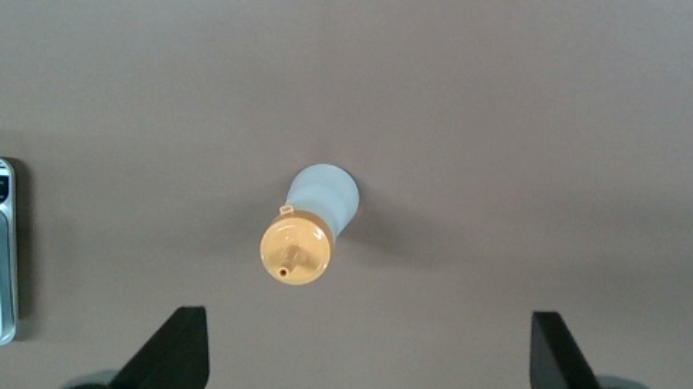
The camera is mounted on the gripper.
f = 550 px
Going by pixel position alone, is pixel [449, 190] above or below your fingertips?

above

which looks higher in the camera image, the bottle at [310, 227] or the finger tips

the bottle at [310, 227]

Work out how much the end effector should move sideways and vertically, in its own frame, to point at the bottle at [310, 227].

61 millimeters to the left, 47 millimeters down

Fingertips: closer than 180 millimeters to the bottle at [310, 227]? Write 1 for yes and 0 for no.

0

